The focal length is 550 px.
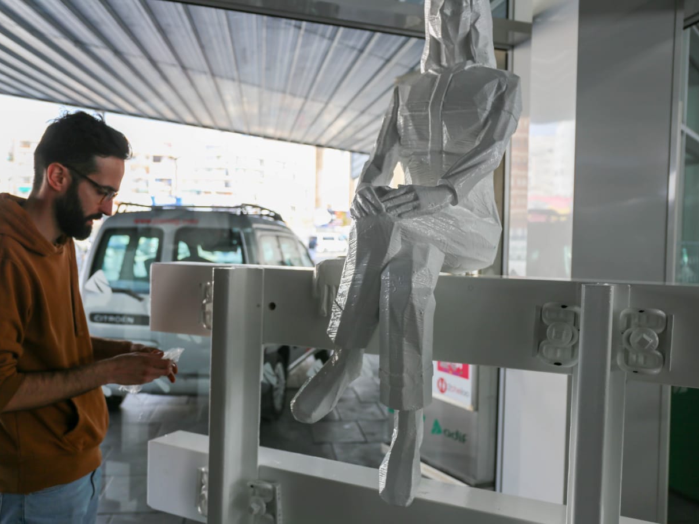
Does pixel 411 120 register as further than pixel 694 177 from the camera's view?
No

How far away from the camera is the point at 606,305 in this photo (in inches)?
38.1

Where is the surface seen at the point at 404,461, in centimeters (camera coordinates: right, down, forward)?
(11, 38, 105)

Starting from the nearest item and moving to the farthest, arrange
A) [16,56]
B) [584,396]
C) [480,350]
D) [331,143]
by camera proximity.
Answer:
[584,396] < [480,350] < [16,56] < [331,143]

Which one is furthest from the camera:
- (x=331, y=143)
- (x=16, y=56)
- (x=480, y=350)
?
(x=331, y=143)

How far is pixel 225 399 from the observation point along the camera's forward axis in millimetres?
1325

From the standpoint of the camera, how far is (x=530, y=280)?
1.13 m

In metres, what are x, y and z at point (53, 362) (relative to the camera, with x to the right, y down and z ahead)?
(-0.71, 0.24, 1.31)

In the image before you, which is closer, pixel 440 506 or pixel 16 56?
pixel 440 506

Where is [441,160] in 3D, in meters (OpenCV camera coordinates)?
(0.20, -0.23, 1.23)

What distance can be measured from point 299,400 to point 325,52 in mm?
2181

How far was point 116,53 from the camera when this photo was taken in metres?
2.60

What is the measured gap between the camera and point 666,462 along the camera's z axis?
7.76 feet

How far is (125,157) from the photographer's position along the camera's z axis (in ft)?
4.84

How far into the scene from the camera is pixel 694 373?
101 centimetres

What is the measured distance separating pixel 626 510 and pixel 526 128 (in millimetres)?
1791

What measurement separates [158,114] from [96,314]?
3.46 ft

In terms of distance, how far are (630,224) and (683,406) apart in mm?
993

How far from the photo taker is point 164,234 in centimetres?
284

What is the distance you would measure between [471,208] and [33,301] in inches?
40.4

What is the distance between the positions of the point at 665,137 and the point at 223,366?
2035mm

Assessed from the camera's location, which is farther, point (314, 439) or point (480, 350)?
point (314, 439)

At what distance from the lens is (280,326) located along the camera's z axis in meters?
1.38
